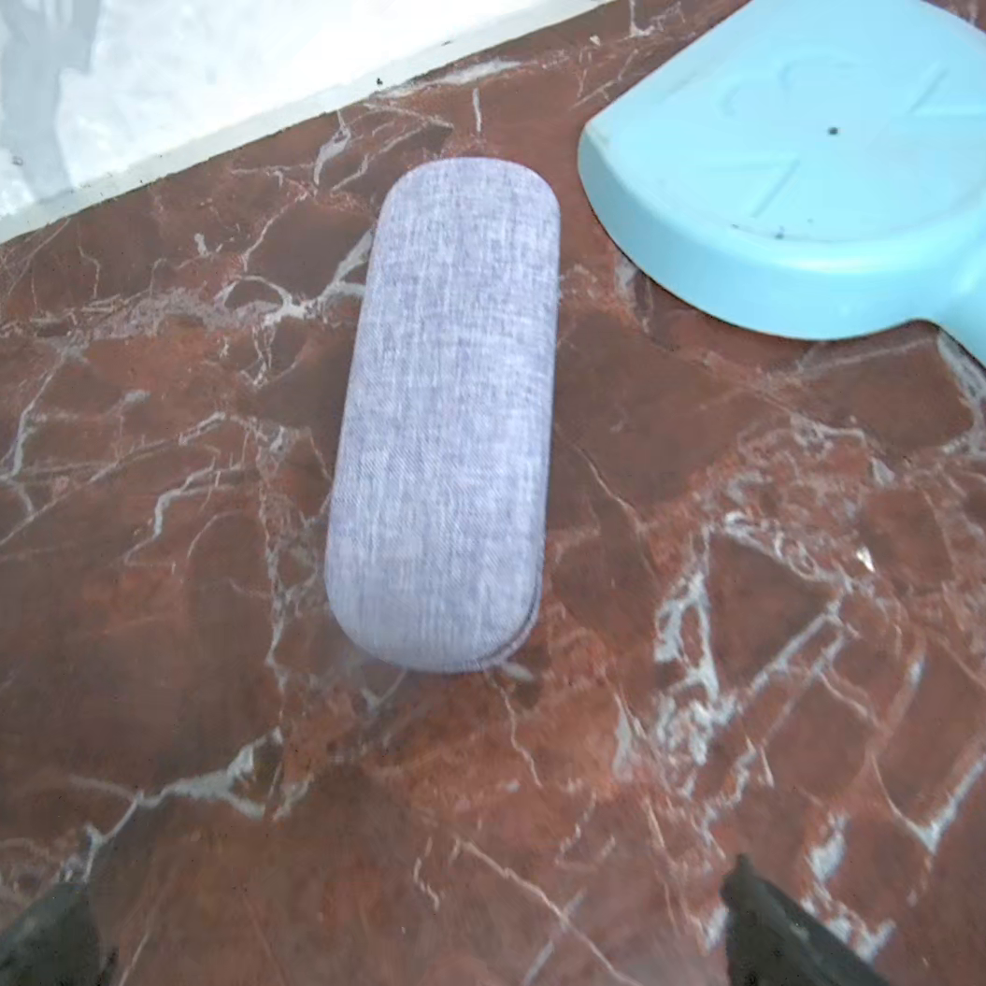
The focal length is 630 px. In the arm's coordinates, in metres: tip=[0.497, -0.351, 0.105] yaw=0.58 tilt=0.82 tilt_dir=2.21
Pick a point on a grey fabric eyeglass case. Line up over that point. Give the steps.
Grey fabric eyeglass case: pixel (439, 493)
Where the gripper would land: (426, 862)
Gap right in the picture ~ 0.005 m
Gap up in the picture ~ 0.090 m
Picture right, in the arm's axes = (cos(yaw), sin(yaw)) = (cos(0.58), sin(0.58)) = (0.836, 0.548)
Picture up, in the arm's axes = (-sin(yaw), cos(yaw)) = (-0.548, 0.836)
Move = gap right * picture right + gap up * picture up = 0.005 * (0.836, 0.548) + 0.090 * (-0.548, 0.836) = (-0.045, 0.078) m
Target = tip + move = (0.497, -0.351) + (-0.045, 0.078) = (0.452, -0.273) m
Distance to move = sqrt((-0.045)**2 + 0.078**2) = 0.090 m
Lined up before the move (within 0.02 m)? 0.090 >= 0.02, so no
